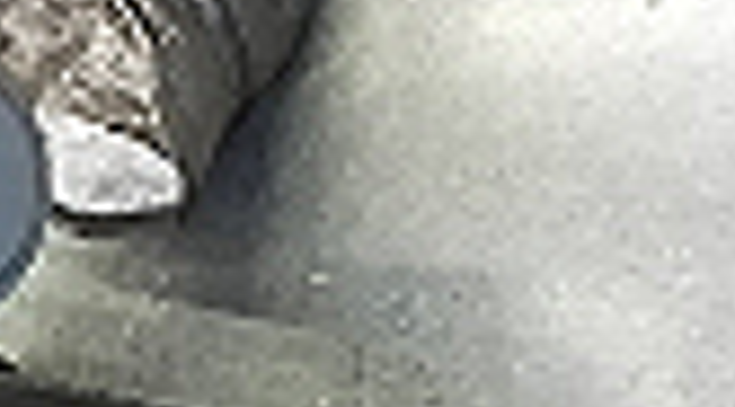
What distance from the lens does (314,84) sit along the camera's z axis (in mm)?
677

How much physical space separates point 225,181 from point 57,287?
230mm

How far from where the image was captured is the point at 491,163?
22.74 inches

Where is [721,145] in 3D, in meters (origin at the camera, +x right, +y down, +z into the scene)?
(0.215, -0.034, 0.504)

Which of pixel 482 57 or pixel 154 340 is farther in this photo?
pixel 154 340

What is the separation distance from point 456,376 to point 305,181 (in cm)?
20.7

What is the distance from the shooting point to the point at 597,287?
51.8 cm

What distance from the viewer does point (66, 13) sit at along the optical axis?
54.1cm

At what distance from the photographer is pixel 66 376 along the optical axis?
752mm

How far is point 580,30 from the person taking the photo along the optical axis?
1.875 feet

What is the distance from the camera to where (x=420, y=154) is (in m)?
0.608

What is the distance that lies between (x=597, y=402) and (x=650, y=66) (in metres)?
0.222

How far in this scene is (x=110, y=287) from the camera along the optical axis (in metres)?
0.747

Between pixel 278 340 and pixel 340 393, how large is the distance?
0.073m

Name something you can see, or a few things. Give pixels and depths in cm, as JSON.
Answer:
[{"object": "bag", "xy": [137, 4], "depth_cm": 54.2}]

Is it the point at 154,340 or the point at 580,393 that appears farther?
the point at 154,340

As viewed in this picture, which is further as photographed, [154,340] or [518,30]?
[154,340]

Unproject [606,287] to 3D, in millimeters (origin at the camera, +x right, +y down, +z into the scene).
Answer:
(152, 54, 516)
